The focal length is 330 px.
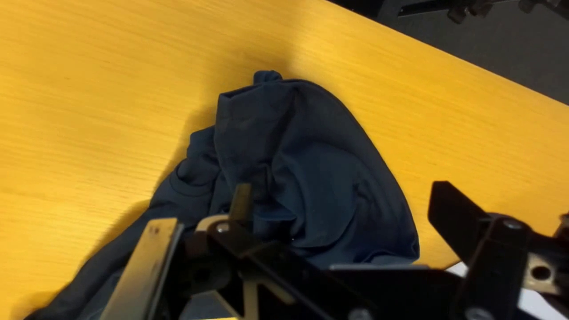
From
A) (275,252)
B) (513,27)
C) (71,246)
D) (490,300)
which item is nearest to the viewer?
(490,300)

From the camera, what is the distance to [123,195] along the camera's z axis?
0.322 meters

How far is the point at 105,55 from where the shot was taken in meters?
0.277

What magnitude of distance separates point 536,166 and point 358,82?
281 millimetres

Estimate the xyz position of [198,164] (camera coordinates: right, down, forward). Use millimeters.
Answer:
(-82, 3, 311)

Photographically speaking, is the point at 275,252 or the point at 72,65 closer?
the point at 275,252

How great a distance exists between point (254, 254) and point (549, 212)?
53.0cm

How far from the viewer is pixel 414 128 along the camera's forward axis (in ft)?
1.201

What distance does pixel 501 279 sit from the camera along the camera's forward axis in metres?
0.081

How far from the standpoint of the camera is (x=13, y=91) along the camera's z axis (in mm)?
272

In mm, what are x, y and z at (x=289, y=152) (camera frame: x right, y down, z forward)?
(4, -8, 317)

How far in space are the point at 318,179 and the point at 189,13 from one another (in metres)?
0.191

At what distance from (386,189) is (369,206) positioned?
0.026m

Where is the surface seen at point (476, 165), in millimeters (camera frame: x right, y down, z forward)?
(236, 6, 403)

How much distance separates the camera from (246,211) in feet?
0.423

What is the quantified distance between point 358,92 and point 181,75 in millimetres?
175

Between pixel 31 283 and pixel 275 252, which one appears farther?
pixel 31 283

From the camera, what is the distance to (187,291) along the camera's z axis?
106mm

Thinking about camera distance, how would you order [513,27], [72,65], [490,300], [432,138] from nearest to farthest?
[490,300] → [72,65] → [432,138] → [513,27]

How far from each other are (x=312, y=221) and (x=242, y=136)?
0.359ft

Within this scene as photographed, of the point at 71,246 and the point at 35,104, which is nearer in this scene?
the point at 35,104

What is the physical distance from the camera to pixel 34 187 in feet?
0.982

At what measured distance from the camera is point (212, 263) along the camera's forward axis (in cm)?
10.6
